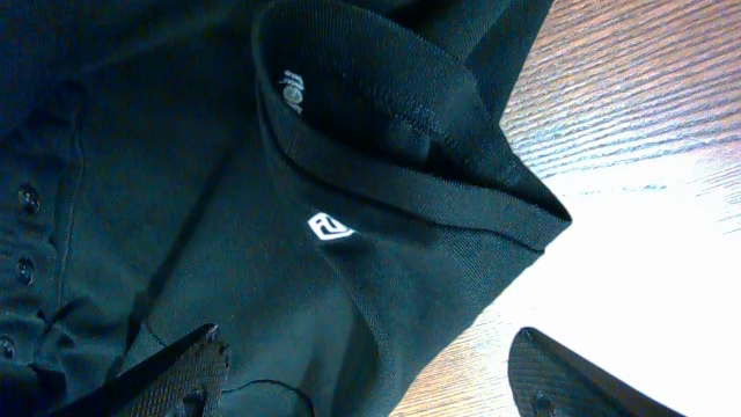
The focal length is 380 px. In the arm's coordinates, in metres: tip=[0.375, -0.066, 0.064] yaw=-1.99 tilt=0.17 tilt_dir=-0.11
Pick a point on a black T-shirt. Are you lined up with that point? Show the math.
Black T-shirt: at (359, 244)
Where the gripper would land: (372, 277)
Gap right in the picture ≈ -0.005 m
Gap up in the picture ≈ 0.012 m
Picture right, in the arm's axes = (cos(yaw), sin(yaw)) = (cos(-1.99), sin(-1.99)) = (-0.407, -0.913)
Picture up, in the arm's axes = (-sin(yaw), cos(yaw)) = (0.913, -0.407)
Move = gap right × picture right + gap up × picture up = -0.005 × (-0.407, -0.913) + 0.012 × (0.913, -0.407) = (0.013, 0.000) m
Goal = tip + move = (0.375, -0.066) + (0.013, 0.000) = (0.388, -0.066) m
Distance to move = √(0.013² + 0.000²) = 0.013 m
Lined up (within 0.02 m)? 0.013 < 0.02, so yes
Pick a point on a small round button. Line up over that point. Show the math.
Small round button: at (29, 200)
Where the gripper would land: (372, 277)
Gap right in the picture ≈ -0.150 m
Gap up in the picture ≈ 0.017 m
Picture right, in the arm's axes = (cos(yaw), sin(yaw)) = (cos(-1.99), sin(-1.99)) = (-0.407, -0.913)
Picture up, in the arm's axes = (-sin(yaw), cos(yaw)) = (0.913, -0.407)
Move = gap right × picture right + gap up × picture up = -0.150 × (-0.407, -0.913) + 0.017 × (0.913, -0.407) = (0.077, 0.130) m
Goal = tip + move = (0.375, -0.066) + (0.077, 0.130) = (0.452, 0.064) m
Distance to move = √(0.077² + 0.130²) = 0.151 m
Lined up before moving (within 0.02 m)? 0.151 ≥ 0.02, so no
